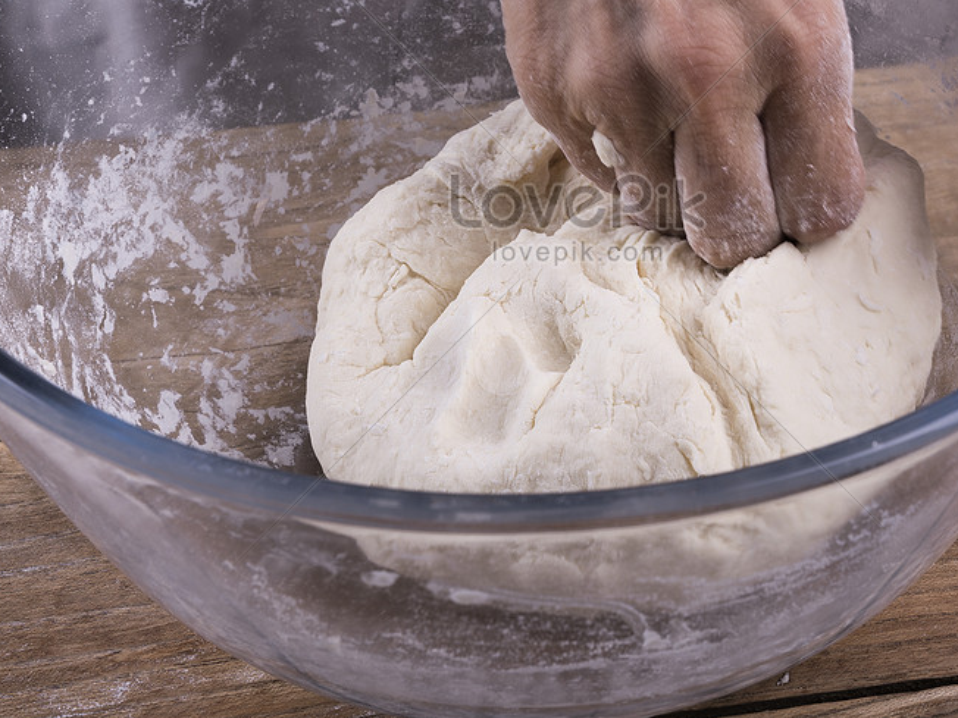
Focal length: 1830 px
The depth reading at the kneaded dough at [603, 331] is 39.0 centimeters.
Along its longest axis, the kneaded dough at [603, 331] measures 13.4 centimeters.
